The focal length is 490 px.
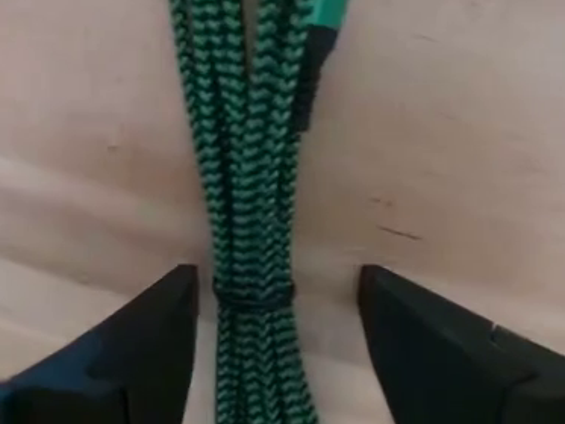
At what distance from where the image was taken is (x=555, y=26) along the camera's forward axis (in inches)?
3.89

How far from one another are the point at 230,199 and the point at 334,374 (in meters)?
0.05

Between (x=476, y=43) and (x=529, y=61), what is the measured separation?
0.037 feet

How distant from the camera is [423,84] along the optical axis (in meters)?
0.10

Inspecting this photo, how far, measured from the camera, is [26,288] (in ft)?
0.35

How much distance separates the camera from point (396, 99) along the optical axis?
0.10 meters

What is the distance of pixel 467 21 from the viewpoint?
0.10m

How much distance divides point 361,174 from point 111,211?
0.05 metres

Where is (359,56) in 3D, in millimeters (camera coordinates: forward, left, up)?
(98, -15, 31)

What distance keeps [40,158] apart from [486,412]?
3.65 inches

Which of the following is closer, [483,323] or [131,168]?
[483,323]

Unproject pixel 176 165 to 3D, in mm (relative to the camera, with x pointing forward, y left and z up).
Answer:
(102, 23, 10)

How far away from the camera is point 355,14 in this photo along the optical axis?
9.6cm

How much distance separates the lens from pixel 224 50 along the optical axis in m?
0.09

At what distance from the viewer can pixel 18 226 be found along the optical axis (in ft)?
0.34
